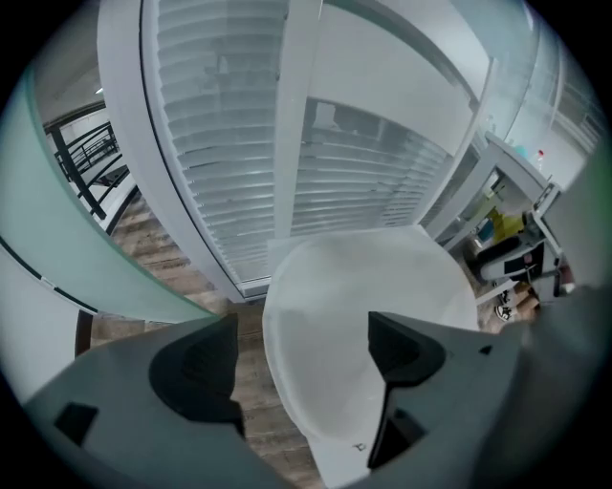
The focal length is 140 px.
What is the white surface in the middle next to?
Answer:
the panels with slatted blinds
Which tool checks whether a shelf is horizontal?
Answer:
a spirit level
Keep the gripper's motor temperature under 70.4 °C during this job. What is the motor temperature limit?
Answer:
70.4 °C
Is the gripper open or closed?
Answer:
open
From the camera's point of view, is the louvred wall located at [221, 143] or the point at [203, 287] farther away?
Answer:
the point at [203, 287]
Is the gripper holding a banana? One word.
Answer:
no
